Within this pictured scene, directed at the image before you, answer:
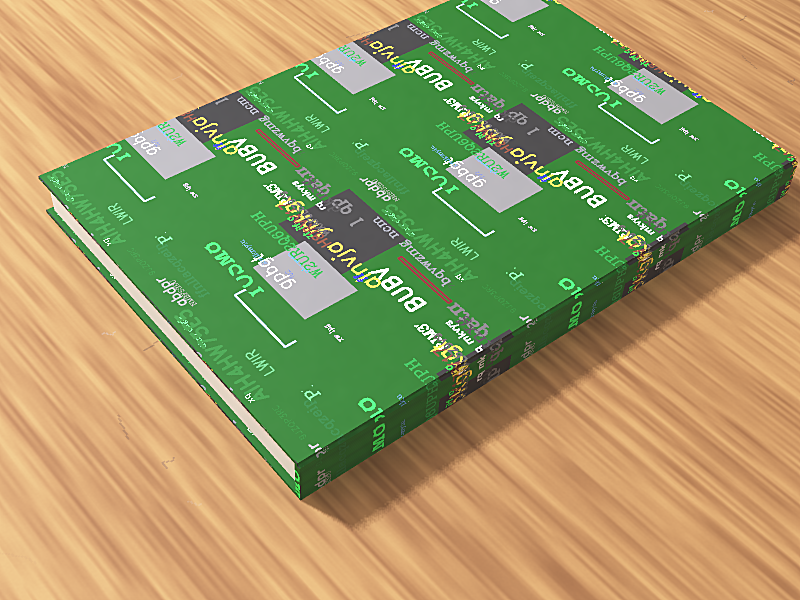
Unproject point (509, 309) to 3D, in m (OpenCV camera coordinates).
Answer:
(0.029, 0.003, 0.323)

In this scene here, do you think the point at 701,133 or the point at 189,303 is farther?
the point at 701,133

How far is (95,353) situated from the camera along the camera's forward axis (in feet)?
1.068

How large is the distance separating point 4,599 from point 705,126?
9.72 inches

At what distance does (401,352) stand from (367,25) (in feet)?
0.554

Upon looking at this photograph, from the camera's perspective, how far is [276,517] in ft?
0.960

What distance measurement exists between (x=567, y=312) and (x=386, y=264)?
0.168 feet

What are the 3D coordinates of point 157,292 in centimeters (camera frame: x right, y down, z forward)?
(-6.5, -0.2, 32.2)

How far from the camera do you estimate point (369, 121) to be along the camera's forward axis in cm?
37.6

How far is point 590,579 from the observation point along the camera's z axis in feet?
0.933

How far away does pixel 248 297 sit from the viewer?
0.322m

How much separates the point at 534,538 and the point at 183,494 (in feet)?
0.282

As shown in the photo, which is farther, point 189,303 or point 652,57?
point 652,57

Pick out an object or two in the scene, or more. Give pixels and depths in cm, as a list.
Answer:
- book (407, 219): 34.6 cm

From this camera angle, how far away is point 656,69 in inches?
15.79

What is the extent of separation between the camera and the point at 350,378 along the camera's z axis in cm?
30.5

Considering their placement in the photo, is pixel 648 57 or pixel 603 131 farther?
pixel 648 57

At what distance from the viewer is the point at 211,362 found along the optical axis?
306 millimetres
